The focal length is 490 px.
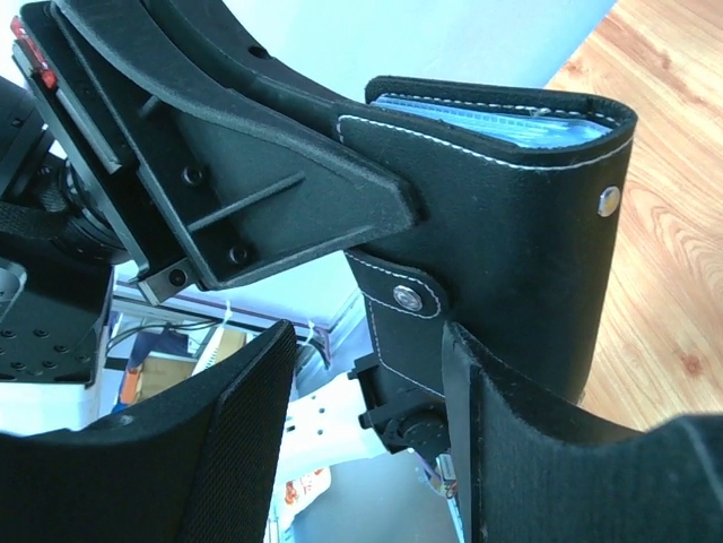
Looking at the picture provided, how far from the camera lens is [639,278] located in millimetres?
388

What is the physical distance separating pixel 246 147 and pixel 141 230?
0.05 meters

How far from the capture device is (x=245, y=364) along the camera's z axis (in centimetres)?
10.5

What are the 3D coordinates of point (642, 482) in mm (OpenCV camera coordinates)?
(22, 16, 37)

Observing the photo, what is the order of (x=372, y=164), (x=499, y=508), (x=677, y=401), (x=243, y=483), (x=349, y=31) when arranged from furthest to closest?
1. (x=349, y=31)
2. (x=677, y=401)
3. (x=372, y=164)
4. (x=243, y=483)
5. (x=499, y=508)

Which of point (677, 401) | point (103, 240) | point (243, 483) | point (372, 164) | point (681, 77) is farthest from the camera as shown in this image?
point (681, 77)

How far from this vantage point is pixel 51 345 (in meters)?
0.26

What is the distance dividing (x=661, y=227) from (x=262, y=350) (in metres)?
0.38

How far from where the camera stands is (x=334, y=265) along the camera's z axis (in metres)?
0.73

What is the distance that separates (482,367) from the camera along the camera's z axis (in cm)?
10.1

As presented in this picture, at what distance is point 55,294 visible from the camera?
23.9cm

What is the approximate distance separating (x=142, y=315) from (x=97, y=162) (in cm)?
57.6

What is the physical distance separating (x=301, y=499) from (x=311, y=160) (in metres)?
0.71

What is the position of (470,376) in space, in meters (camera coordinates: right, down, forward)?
(0.022, 0.021, 0.098)

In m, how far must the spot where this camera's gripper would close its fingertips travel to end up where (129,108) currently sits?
0.10

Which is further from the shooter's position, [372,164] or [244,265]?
[244,265]

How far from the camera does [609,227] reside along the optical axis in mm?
105

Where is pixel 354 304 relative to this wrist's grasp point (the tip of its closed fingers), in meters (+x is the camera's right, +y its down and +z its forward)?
(-0.013, 0.033, 0.616)

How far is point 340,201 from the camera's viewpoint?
0.436 ft

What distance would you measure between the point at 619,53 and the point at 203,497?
1.780 ft

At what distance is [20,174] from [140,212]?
7.7cm

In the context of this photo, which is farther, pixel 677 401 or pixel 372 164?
pixel 677 401

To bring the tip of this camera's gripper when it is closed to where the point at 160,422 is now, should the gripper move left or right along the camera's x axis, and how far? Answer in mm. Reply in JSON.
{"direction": "left", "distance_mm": 32}

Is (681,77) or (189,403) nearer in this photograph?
(189,403)

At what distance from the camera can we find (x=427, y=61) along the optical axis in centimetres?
53.1

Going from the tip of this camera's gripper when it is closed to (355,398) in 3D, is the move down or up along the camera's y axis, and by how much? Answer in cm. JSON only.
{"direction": "down", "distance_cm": 8.8}

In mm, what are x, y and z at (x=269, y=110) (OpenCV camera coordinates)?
(-26, -46, 141)
